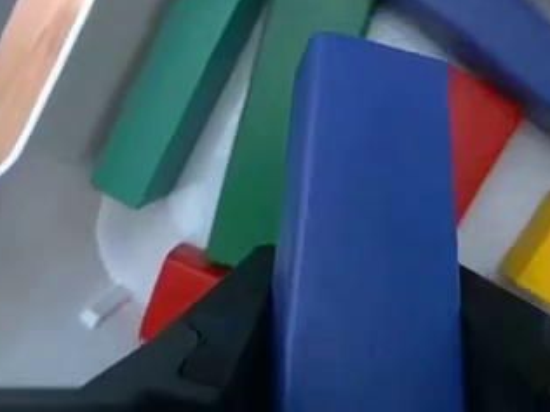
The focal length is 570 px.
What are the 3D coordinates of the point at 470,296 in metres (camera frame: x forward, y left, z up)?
(0.080, -0.028, -0.013)

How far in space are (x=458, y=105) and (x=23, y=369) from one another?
0.382 ft

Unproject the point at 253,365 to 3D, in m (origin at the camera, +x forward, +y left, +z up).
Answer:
(0.072, 0.003, -0.020)

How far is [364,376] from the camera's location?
0.07 meters

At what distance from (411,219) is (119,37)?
76 millimetres

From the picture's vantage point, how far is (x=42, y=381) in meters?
0.13

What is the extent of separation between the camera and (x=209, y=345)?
68 mm

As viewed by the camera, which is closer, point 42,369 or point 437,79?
point 437,79

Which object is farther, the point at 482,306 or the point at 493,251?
the point at 493,251

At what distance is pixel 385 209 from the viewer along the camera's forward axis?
0.08 metres

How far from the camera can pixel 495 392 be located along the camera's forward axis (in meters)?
0.07

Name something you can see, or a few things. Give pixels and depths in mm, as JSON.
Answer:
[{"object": "long blue bar", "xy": [366, 225], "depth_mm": 79}, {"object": "dark blue bar", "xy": [516, 32], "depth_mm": 114}]

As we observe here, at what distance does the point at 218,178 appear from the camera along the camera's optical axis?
0.15m

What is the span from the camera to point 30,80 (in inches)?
6.48

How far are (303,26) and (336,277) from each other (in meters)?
0.07

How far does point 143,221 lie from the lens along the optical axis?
15.9cm

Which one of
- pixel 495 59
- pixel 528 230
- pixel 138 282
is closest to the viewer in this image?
pixel 495 59

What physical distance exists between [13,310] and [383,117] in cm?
9.7
